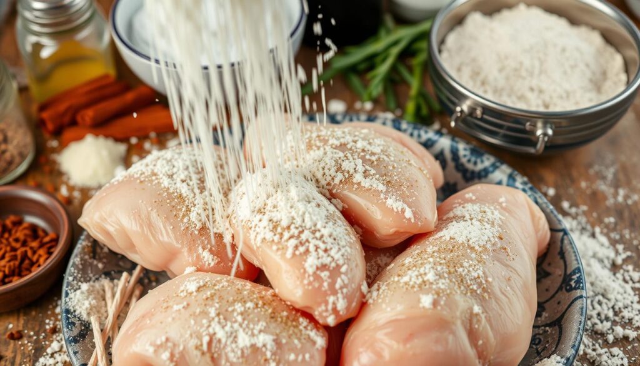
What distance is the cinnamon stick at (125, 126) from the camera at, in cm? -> 72.0 cm
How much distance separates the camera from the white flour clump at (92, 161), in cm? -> 68.6 cm
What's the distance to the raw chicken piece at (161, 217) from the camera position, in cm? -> 55.5 cm
